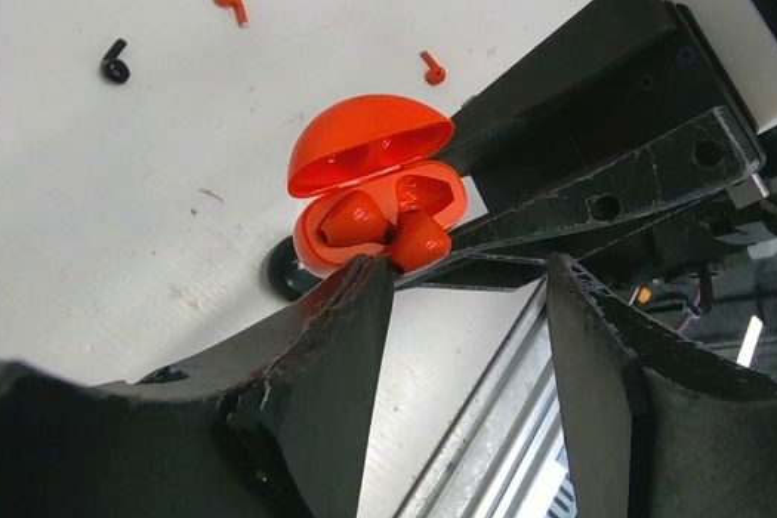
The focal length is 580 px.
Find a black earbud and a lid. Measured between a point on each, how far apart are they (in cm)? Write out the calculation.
Black earbud: at (116, 70), depth ≈ 37.0 cm
Lid: at (369, 135), depth ≈ 14.3 cm
Difference in the image plane ≈ 21.1 cm
Depth difference = 37.0 - 14.3 = 22.7 cm
Distance = √(difference in the image plane² + depth difference²) = √(21.1² + 22.7²) = 31.0 cm
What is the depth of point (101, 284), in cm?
33.8
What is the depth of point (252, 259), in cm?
38.6
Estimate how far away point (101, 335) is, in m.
0.330
